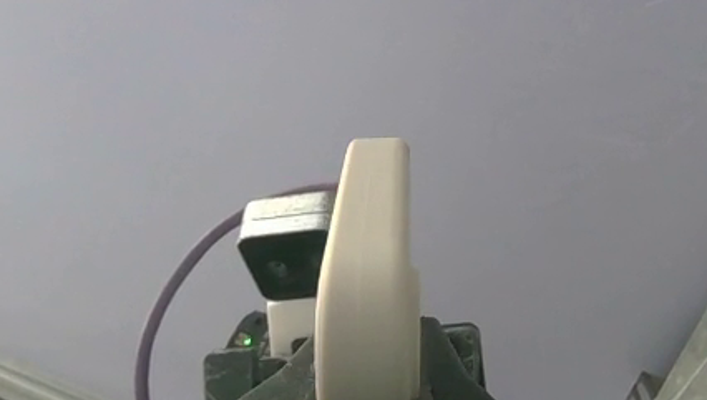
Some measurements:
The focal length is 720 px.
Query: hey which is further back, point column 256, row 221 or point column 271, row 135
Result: point column 271, row 135
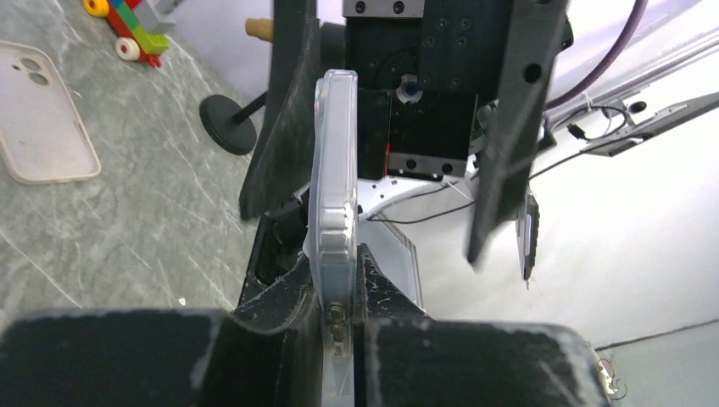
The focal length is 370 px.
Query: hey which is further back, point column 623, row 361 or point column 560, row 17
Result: point column 623, row 361
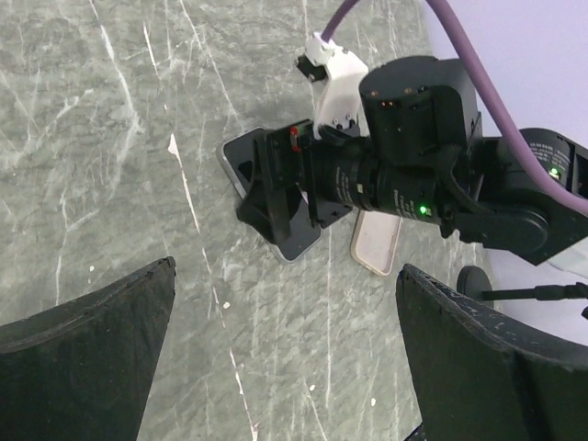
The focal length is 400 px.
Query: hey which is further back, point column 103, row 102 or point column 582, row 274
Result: point column 103, row 102
